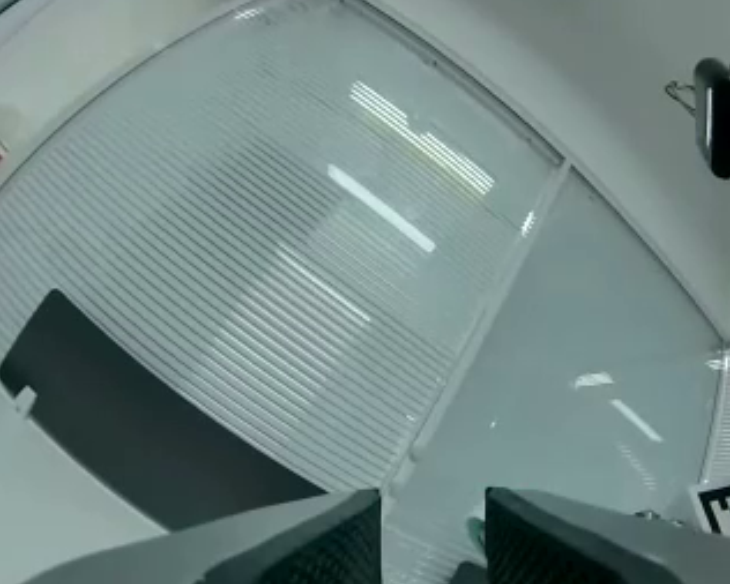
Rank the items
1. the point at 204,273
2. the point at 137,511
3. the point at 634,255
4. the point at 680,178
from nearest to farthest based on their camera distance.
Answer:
the point at 137,511 < the point at 204,273 < the point at 634,255 < the point at 680,178

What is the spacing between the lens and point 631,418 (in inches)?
36.82

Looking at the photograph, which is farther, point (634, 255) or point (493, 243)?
point (634, 255)

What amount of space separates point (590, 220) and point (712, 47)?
4.054 ft

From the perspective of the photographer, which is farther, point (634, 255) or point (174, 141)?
point (634, 255)

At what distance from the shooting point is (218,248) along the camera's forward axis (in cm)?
83.1

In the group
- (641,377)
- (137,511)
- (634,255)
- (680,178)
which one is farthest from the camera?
(680,178)

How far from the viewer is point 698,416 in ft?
3.331

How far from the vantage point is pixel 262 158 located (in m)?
0.923

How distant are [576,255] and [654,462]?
2.765 feet

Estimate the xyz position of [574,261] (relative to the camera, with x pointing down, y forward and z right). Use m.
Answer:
(-0.116, 1.061, 0.711)

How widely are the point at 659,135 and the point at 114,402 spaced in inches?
97.09

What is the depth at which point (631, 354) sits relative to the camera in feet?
3.311

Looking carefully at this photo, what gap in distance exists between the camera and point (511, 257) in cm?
100.4

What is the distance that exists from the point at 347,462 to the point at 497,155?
106.6cm

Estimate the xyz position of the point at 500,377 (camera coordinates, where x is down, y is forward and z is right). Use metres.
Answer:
(0.233, 0.880, 0.364)

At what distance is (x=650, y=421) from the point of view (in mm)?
949

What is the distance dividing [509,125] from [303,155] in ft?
2.543

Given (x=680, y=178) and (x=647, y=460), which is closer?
(x=647, y=460)

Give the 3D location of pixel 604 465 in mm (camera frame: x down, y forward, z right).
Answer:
(557, 865, 750)

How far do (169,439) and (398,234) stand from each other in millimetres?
729

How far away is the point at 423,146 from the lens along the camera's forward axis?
1052 millimetres

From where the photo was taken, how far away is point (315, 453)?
0.740 m
